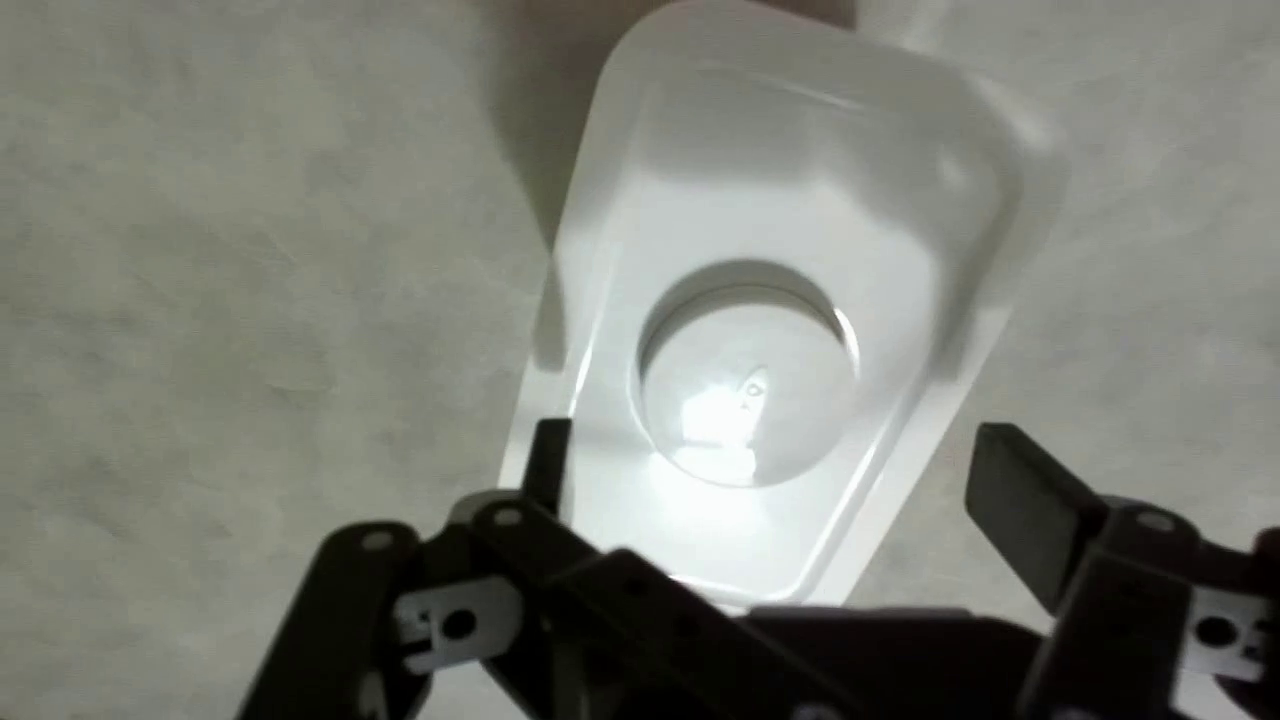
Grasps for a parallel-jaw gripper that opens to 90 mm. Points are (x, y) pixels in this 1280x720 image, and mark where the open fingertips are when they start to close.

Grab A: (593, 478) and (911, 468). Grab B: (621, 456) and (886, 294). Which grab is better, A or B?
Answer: B

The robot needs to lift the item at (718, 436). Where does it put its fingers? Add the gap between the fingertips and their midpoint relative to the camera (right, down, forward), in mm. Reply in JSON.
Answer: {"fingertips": [[594, 406], [903, 352]], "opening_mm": 81, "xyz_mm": [26, 4, 191]}

